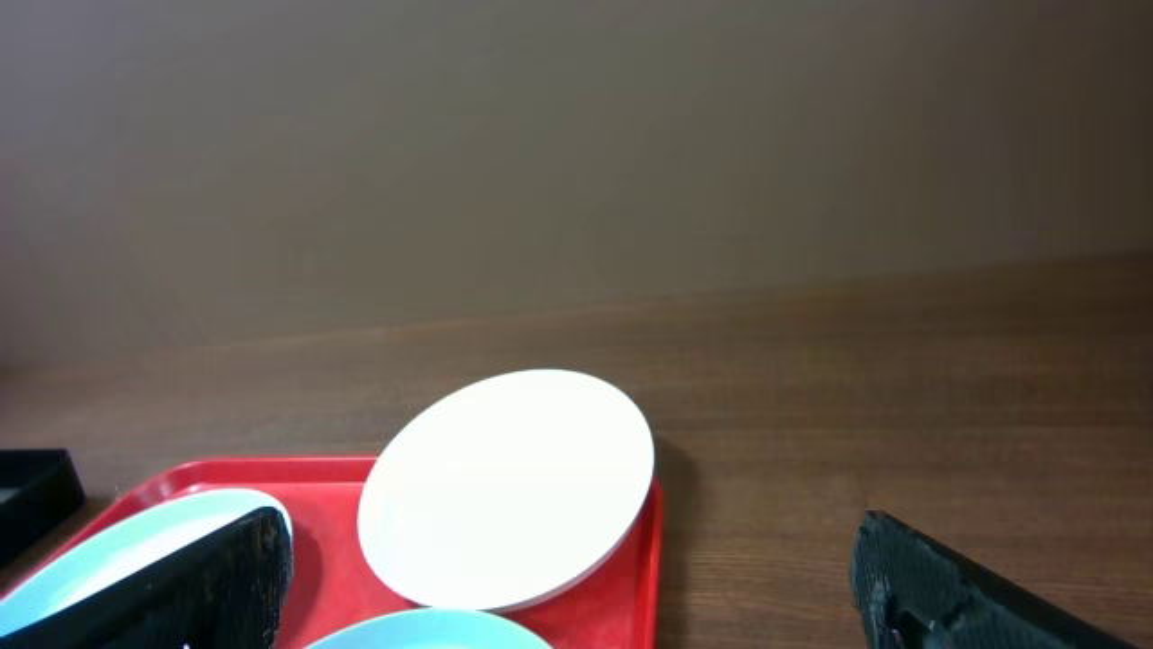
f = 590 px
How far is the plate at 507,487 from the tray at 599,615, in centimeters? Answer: Approx. 11.4 cm
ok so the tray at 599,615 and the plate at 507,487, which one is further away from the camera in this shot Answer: The plate
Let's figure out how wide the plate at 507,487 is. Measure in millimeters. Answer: Approx. 176 mm
